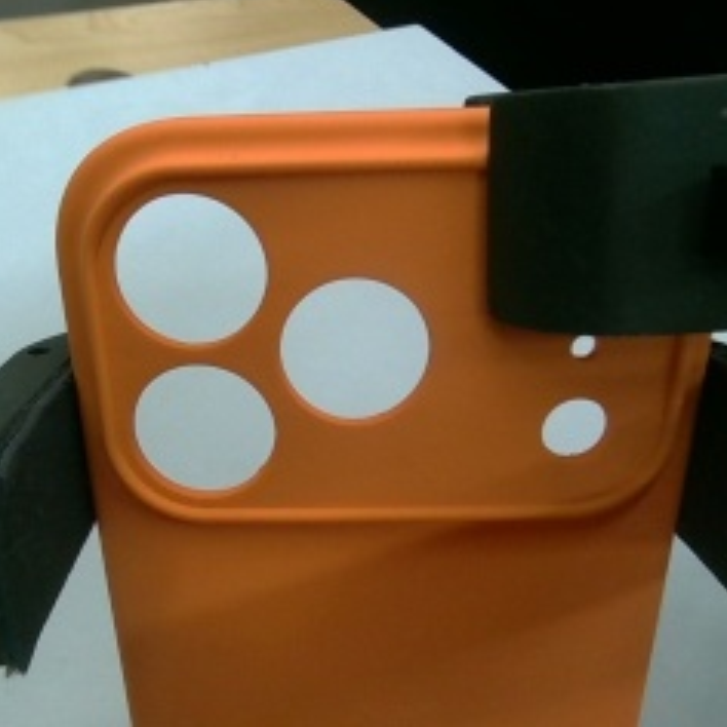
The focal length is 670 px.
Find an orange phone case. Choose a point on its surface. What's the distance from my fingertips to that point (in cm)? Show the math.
Where the fingertips would meet: at (361, 369), depth ~ 11.2 cm
Orange phone case: at (414, 580), depth ~ 8.1 cm
Ahead = object depth - fingertip depth = 8.1 - 11.2 = -3.1 cm
Right of the fingertips ~ 0.4 cm
Down from the fingertips ~ 2.5 cm
Distance = sqrt(ahead**2 + right**2 + down**2) = sqrt((-3.1)**2 + 0.4**2 + 2.5**2) = 4.0 cm
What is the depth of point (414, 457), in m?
0.074
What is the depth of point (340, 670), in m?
0.087
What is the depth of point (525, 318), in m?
0.067
